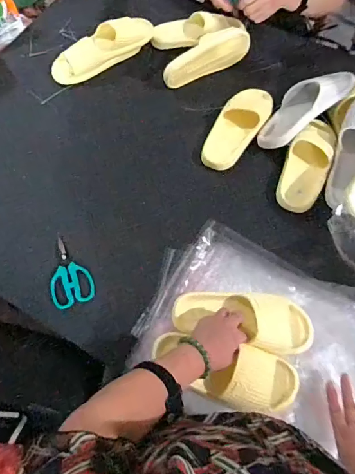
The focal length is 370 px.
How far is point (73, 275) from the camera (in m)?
0.756
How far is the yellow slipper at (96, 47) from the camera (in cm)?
96.7
